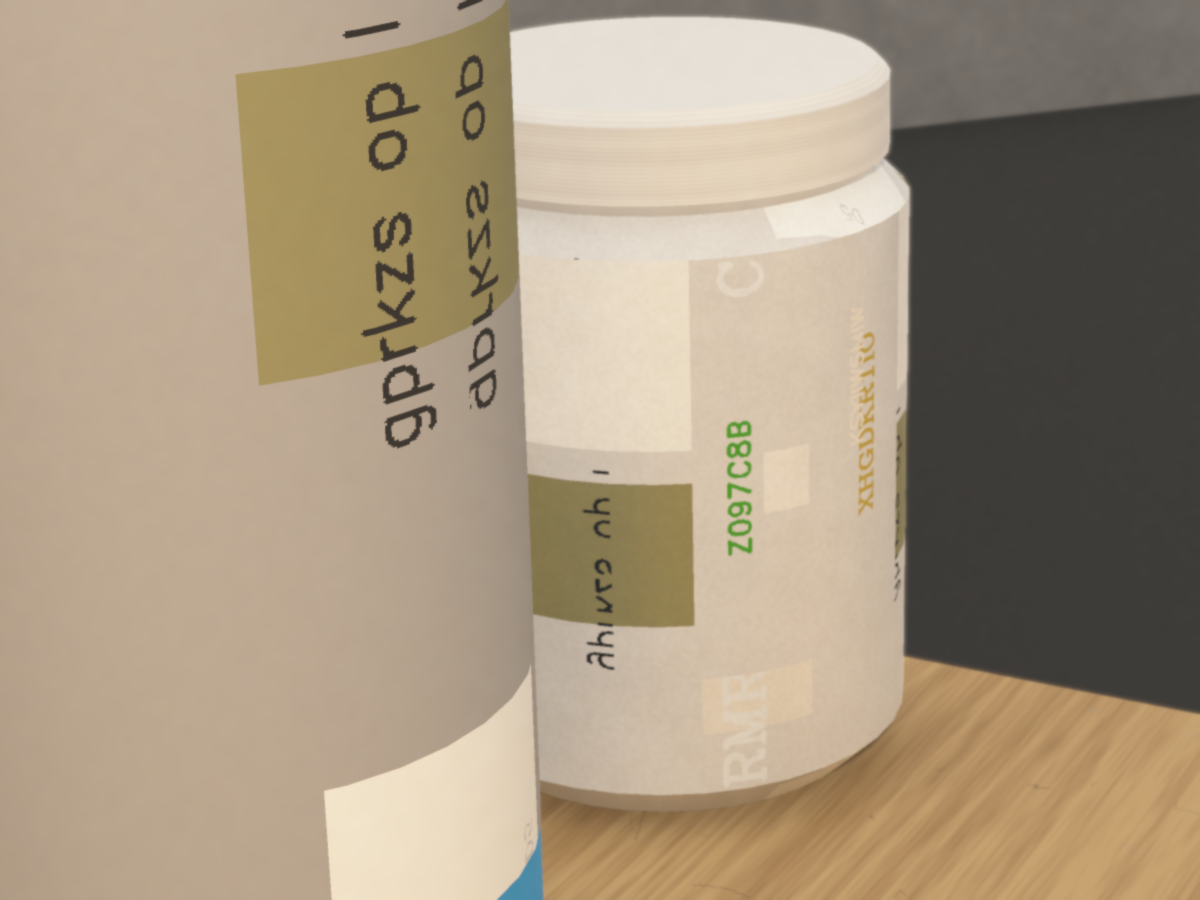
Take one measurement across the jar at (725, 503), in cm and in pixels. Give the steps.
True size ≈ 12.3 cm
Edge pixels: (706, 17), (737, 804)
Size in pixels = √((737 - 706)² + (804 - 17)²) = 788 px
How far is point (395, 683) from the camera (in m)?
0.28
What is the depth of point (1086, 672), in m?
2.25
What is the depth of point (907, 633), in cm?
233.4
